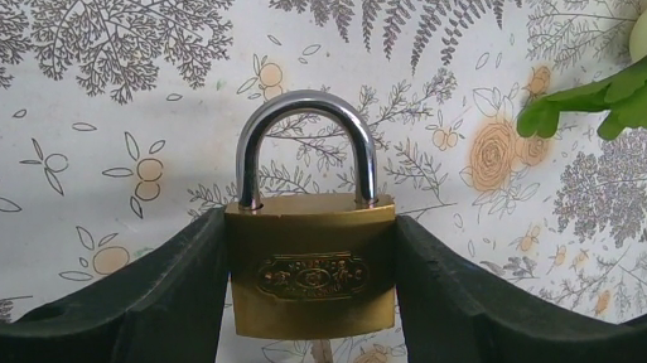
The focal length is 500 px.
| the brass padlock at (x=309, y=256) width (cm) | 4.7 |
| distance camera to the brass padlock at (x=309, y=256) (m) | 0.136 |
